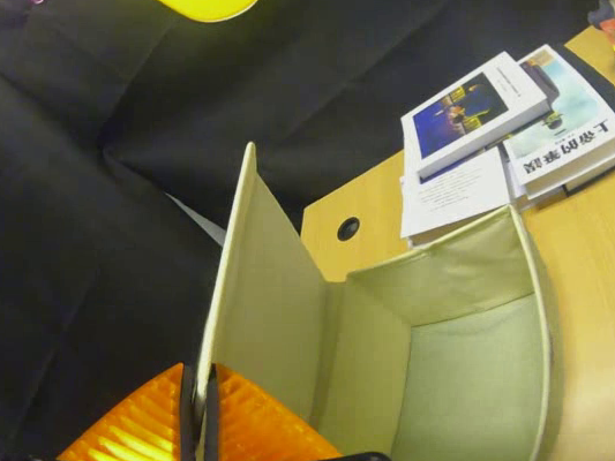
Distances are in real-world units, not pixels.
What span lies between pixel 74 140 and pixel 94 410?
753 mm

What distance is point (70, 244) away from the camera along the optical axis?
27.26 inches

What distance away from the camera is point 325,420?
0.921 ft

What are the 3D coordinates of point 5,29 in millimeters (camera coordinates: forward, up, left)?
(627, 636, 754)

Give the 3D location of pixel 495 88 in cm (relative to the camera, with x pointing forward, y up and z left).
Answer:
(48.6, 23.2, -30.1)

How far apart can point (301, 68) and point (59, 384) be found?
874 mm

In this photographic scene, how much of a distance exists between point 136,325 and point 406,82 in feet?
2.726

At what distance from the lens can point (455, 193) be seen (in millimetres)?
492

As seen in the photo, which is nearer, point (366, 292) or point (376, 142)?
point (366, 292)

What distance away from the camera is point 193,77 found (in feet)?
2.483

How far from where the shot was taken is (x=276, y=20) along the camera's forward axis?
0.650m

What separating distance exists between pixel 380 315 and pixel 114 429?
0.351 metres

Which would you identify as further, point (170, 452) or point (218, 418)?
point (218, 418)

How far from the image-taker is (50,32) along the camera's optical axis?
2.143ft

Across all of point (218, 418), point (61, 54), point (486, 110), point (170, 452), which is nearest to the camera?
point (170, 452)

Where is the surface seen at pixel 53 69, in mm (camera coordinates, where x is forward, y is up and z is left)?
(733, 489, 625)

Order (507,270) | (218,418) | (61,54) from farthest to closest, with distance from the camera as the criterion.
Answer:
(61,54) > (507,270) > (218,418)

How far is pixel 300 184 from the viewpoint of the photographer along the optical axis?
0.955m

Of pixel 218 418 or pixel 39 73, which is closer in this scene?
pixel 218 418

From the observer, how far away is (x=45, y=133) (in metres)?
0.744

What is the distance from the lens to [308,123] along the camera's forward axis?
82.6 cm

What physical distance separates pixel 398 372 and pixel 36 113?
1.009 metres
